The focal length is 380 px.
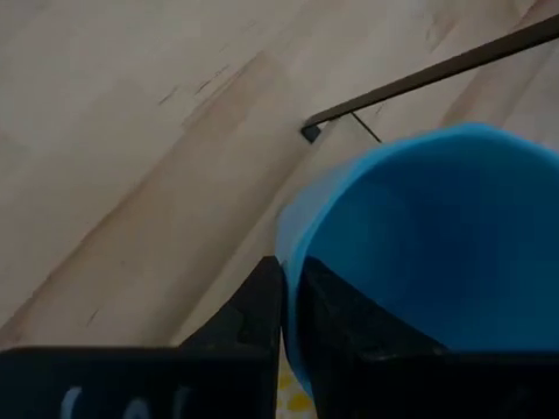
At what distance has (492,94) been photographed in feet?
1.078

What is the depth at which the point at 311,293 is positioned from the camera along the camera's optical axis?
8.6 cm

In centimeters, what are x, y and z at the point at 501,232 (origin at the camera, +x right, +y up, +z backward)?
(7.9, -0.8, -13.8)

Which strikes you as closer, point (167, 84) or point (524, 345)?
point (524, 345)

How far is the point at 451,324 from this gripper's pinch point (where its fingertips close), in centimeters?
7.5

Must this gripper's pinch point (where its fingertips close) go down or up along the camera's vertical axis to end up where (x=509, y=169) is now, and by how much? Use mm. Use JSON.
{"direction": "up", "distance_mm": 33}

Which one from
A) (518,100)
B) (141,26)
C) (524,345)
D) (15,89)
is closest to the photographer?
(524,345)

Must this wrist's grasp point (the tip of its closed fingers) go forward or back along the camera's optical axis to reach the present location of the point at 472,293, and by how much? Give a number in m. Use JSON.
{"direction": "forward", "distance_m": 0.036}

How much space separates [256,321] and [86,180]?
170 mm

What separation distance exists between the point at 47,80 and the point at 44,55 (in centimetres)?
1.3

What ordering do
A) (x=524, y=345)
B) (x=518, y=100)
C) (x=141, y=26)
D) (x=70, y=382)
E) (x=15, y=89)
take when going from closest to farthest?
(x=70, y=382) < (x=524, y=345) < (x=15, y=89) < (x=141, y=26) < (x=518, y=100)

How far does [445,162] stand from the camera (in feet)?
0.433

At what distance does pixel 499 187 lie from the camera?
13.0cm

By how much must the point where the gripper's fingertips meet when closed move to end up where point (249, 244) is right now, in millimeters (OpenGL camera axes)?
(-23, -3, -131)

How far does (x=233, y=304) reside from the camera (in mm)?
75

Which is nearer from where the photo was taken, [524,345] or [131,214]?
[524,345]

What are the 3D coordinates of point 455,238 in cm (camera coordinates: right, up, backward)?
(6.9, -1.1, -15.0)

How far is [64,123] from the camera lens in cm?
19.4

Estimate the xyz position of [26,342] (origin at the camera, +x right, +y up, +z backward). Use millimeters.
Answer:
(-134, -71, -190)

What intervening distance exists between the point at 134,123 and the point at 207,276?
100 mm

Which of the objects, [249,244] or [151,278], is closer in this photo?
[151,278]

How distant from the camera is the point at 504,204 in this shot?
13.2 cm

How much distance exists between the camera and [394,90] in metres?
0.175

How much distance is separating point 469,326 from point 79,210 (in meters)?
0.193

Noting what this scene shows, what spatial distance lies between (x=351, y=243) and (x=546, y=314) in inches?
2.68

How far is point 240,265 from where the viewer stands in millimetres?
238

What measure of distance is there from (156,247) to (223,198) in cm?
4.9
